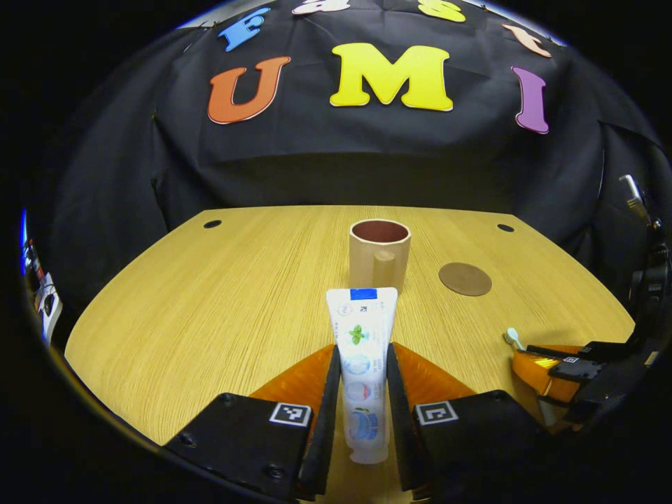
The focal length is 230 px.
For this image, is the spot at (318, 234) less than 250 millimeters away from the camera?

Nope.

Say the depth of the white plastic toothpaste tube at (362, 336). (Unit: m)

~0.127 meters.

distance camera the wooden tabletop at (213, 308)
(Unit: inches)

~11.2 inches.

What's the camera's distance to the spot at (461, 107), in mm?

~443 millimeters.

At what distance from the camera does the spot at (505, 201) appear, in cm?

~58.3 centimeters.

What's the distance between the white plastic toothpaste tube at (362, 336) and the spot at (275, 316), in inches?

~7.1 inches.

